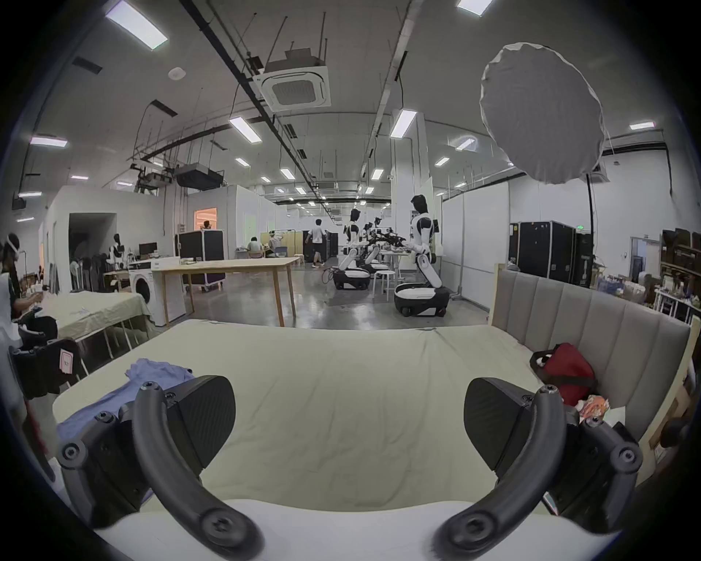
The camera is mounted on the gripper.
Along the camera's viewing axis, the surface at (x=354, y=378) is 27 in out.
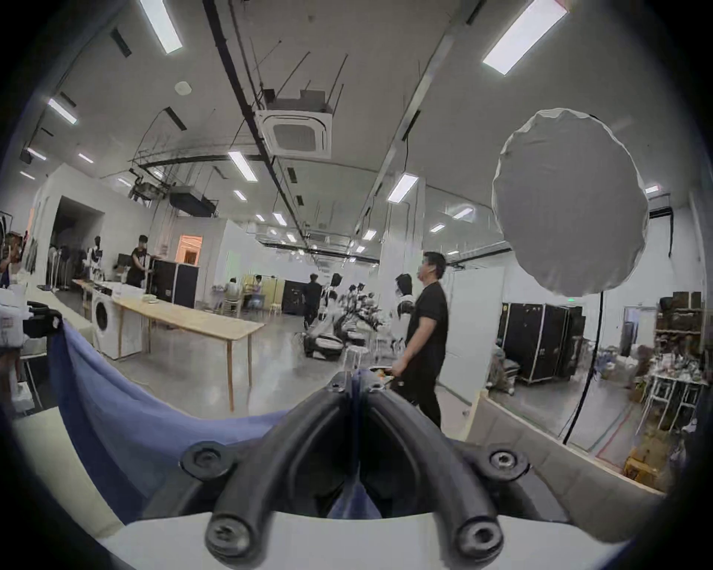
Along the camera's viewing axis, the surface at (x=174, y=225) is 223 in out.
